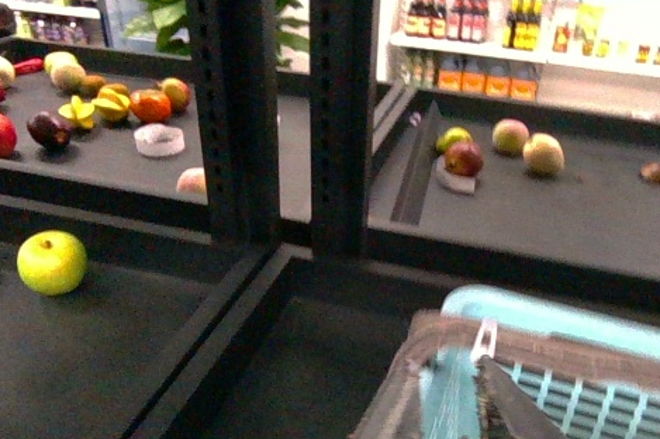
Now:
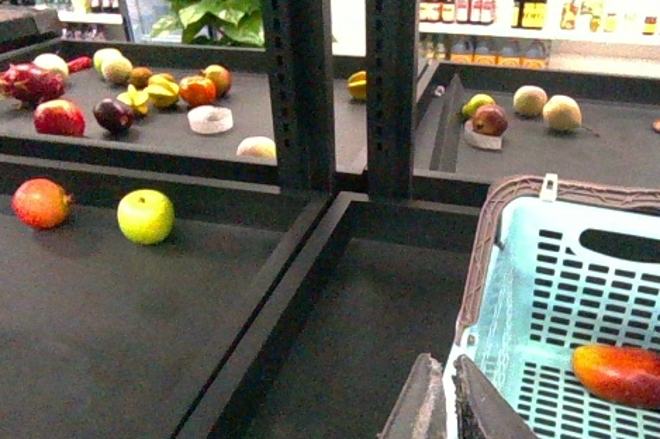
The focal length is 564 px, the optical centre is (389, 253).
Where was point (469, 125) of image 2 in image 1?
[441, 163]
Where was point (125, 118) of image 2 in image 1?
[63, 135]
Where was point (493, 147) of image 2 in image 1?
[465, 189]
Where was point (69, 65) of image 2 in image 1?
[17, 67]
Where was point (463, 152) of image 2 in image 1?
[432, 195]
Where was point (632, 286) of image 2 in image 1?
[602, 404]
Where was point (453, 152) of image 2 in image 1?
[421, 196]
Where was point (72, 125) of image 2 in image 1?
out of view
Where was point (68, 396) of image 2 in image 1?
out of view
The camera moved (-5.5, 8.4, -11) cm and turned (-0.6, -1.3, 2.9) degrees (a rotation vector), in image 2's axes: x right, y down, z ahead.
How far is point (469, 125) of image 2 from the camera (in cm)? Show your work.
Match in image 1: (441, 163)
Lens distortion: small
With the camera's turn undone = (441, 163) rotated by (0.6, 1.3, -2.9) degrees = (449, 154)
Disparity in y = 154 − 125 = 29 px
Pixels from centre = 154 − 253 = -99 px
Depth = (focal length × move down − pixels from centre × move ahead) / disparity = (564 × 8.4 − (-99) × (-11)) / 29 = (4737.6 − 1089) / 29 = 3648.6 / 29 = 125.8 cm
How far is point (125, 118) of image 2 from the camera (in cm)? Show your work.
Match in image 1: (63, 135)
Lens distortion: small
With the camera's turn undone = (63, 135) rotated by (0.6, 1.3, -2.9) degrees = (74, 147)
Disparity in x = 74 − 125 = -51 px
Pixels from centre = 74 − 389 = -315 px
Depth = (focal length × move right − pixels from centre × move ahead) / disparity = (564 × (-5.5) − (-315) × (-11)) / (-51) = (-3102 − 3465) / (-51) = -6567 / (-51) = 128.8 cm
